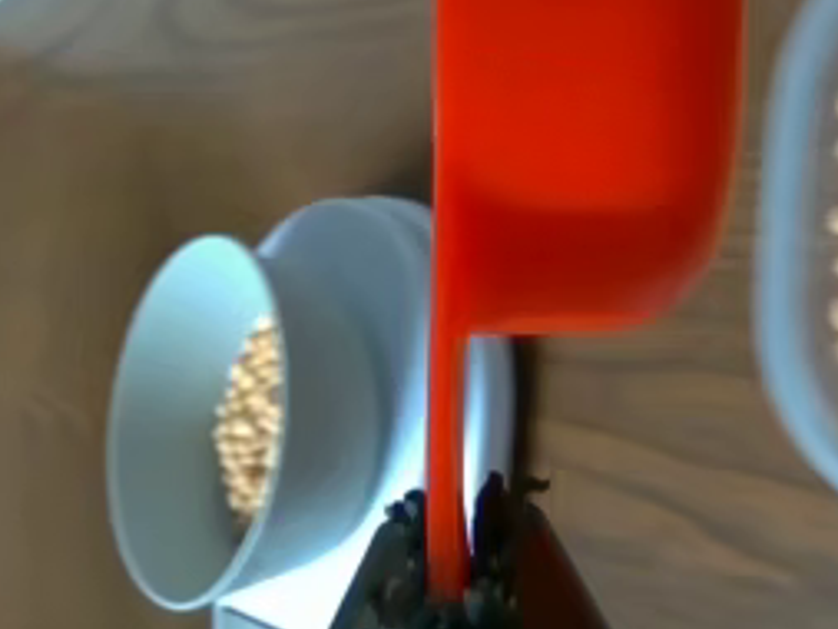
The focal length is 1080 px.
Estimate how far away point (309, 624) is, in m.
0.387
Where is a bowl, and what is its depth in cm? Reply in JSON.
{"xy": [220, 286], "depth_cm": 38.8}
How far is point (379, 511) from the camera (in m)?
0.341
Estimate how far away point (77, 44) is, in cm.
77.0
